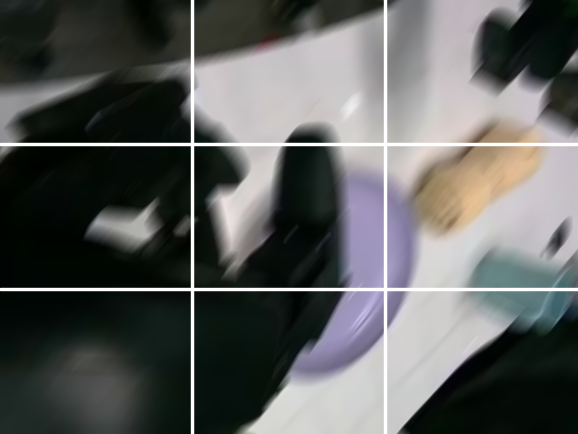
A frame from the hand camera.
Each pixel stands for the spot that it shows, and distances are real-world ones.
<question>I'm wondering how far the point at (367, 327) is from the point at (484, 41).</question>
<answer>roughly 292 mm</answer>
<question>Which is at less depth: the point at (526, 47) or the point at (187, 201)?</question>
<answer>the point at (187, 201)</answer>
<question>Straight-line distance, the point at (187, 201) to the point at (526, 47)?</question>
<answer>roughly 273 mm</answer>
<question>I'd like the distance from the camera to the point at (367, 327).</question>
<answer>roughly 394 mm</answer>
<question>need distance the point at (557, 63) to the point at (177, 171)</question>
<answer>roughly 282 mm</answer>
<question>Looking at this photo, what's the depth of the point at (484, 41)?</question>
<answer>roughly 261 mm</answer>
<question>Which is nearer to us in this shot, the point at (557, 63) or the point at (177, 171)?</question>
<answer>the point at (177, 171)</answer>
